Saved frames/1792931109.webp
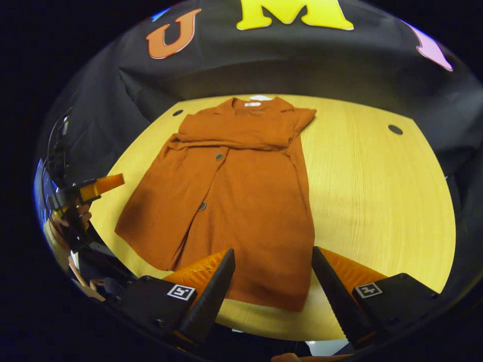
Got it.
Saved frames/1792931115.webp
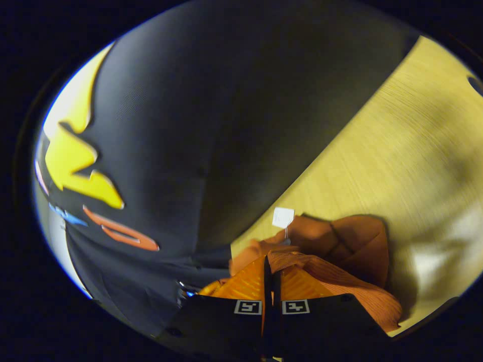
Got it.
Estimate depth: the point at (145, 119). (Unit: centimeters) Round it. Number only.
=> 15
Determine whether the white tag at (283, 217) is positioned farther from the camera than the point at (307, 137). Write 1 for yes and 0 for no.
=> 1
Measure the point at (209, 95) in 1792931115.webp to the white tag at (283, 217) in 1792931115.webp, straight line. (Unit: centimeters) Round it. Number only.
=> 32
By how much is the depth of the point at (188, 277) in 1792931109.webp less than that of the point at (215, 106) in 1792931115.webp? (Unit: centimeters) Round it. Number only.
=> 7
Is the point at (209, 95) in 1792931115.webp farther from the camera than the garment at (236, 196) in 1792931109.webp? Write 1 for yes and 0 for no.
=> 0
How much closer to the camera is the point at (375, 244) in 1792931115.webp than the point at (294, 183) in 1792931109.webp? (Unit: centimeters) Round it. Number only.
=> 16
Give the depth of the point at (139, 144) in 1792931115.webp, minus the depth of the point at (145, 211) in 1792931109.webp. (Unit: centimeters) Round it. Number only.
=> -14
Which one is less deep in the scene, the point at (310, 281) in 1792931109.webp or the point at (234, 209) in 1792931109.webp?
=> point at (310, 281) in 1792931109.webp
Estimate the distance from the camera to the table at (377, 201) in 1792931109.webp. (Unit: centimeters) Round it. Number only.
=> 22
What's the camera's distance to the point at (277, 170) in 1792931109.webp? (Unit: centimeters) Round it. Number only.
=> 31
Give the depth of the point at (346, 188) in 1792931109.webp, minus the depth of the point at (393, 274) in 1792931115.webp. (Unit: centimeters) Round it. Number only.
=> 16
